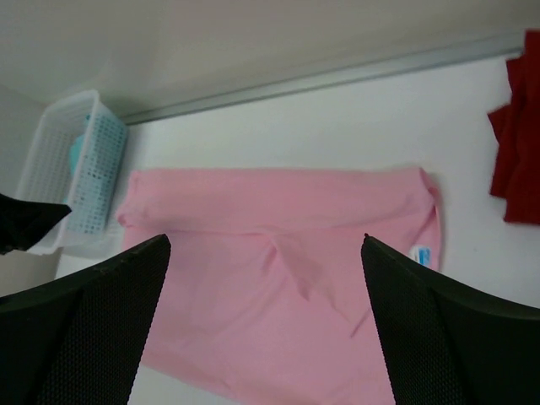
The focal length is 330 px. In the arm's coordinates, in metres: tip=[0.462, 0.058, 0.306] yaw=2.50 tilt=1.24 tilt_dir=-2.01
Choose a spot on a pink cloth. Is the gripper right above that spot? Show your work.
Pink cloth: at (263, 320)
Going straight down, the gripper lands at: (401, 283)
Offset right in the picture: about -0.191 m
Offset up in the picture: about -0.044 m
Picture right, in the arm's axes = (cos(yaw), sin(yaw)) = (cos(2.50), sin(2.50)) = (-0.801, 0.598)
Picture up, in the arm's axes = (-sin(yaw), cos(yaw)) = (-0.598, -0.801)
Move = offset right * picture right + offset up * picture up = -0.191 * (-0.801, 0.598) + (-0.044) * (-0.598, -0.801) = (0.179, -0.079) m
Goal = tip + move = (0.462, 0.058) + (0.179, -0.079) = (0.641, -0.021) m
Length of the move = sqrt(0.179^2 + (-0.079)^2) = 0.196 m
Lined up (within 0.02 m)? 0.196 >= 0.02, so no
